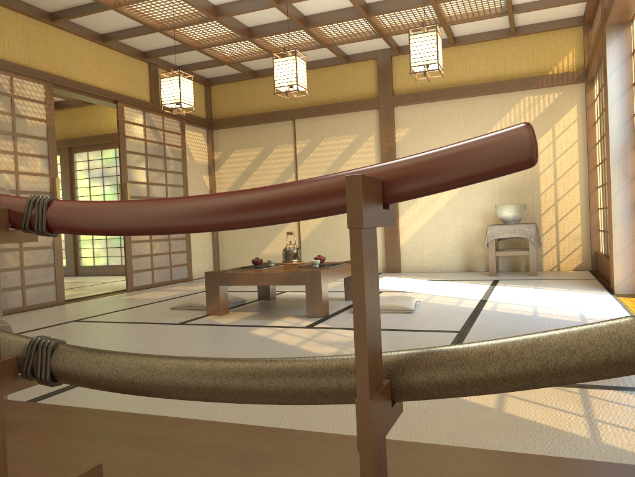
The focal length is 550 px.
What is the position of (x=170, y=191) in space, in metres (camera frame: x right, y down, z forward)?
(-1.97, -0.63, 7.36)

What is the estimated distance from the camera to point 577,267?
6634mm

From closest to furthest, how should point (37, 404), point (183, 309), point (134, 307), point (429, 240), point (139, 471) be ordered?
point (139, 471) < point (37, 404) < point (183, 309) < point (134, 307) < point (429, 240)

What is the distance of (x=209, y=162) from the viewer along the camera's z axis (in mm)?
8396

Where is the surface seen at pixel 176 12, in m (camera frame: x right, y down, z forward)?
(-1.46, -2.34, 5.71)

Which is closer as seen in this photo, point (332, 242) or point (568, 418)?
point (568, 418)

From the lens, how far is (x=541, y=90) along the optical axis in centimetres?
671

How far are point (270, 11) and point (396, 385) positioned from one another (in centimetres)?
593

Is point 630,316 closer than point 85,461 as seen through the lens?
Yes

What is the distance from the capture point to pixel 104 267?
9.32 m

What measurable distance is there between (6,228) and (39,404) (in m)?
1.07

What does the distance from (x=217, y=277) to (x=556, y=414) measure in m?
2.97

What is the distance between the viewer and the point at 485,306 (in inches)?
166

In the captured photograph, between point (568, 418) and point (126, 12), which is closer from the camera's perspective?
point (568, 418)

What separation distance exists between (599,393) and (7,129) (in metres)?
5.23

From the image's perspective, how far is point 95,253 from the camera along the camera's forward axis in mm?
9428

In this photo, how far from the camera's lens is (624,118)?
454cm

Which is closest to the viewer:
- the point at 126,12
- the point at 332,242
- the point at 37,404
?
the point at 37,404

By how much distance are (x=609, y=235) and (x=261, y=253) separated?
15.9 feet

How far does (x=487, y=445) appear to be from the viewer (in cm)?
164

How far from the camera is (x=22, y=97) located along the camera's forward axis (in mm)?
5267

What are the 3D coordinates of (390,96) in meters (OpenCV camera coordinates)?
(0.97, -1.89, 7.32)

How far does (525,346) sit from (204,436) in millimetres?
1041
